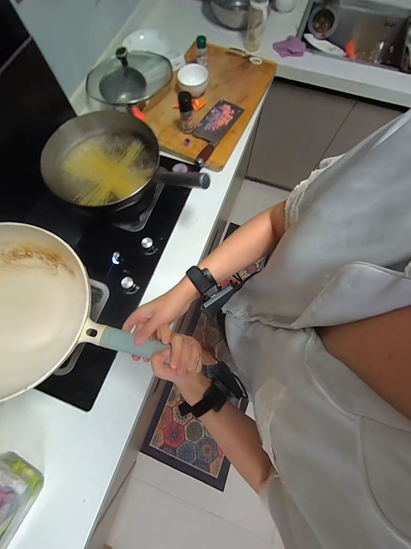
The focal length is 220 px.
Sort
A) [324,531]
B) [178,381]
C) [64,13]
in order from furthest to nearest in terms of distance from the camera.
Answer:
[64,13], [178,381], [324,531]

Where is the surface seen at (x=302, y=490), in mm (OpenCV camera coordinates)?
(80, 177, 183)

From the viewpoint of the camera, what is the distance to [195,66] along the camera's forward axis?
0.756m

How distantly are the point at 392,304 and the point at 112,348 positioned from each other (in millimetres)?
373

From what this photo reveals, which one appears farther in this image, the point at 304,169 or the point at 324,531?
the point at 304,169

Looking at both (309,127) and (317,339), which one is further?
(309,127)

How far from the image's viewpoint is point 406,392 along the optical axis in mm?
147

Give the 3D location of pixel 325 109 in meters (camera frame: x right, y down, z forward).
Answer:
(0.560, -0.769, 1.040)

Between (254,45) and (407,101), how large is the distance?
0.621 metres

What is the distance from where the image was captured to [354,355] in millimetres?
195

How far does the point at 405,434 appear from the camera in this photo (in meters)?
0.125

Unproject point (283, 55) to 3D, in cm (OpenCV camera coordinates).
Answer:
(30.2, -84.6, 86.5)

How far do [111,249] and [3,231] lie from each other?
0.917 ft

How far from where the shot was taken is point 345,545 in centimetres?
14.4

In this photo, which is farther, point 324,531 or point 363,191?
point 363,191

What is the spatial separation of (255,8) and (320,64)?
306 millimetres

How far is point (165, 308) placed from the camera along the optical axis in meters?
0.371

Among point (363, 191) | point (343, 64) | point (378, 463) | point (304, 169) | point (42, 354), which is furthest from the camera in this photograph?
point (304, 169)

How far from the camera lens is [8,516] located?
0.428 meters

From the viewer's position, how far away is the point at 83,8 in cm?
67.5

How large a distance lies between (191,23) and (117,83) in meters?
0.491

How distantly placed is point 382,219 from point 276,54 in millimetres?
1047

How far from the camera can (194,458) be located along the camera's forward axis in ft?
3.809
